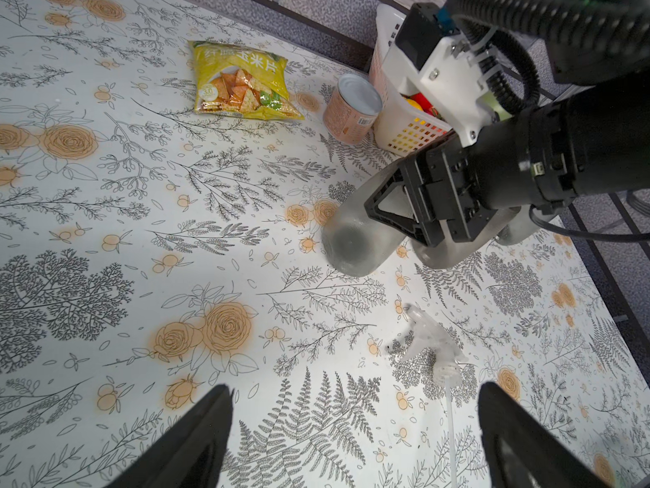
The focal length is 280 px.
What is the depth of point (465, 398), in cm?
33.8
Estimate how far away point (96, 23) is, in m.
0.335
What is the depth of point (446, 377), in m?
0.329
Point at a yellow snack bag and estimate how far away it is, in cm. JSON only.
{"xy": [242, 85], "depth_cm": 34.3}
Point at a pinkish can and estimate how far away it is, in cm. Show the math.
Location: (352, 109)
Edges: (336, 139), (367, 81)
Size in the image = sqrt((367 - 336)^2 + (139 - 81)^2) = 66 px
Real size: about 9.5 cm
Distance from the camera = focal length * real size / size in the image = 280 * 9.5 / 66 = 40.3 cm
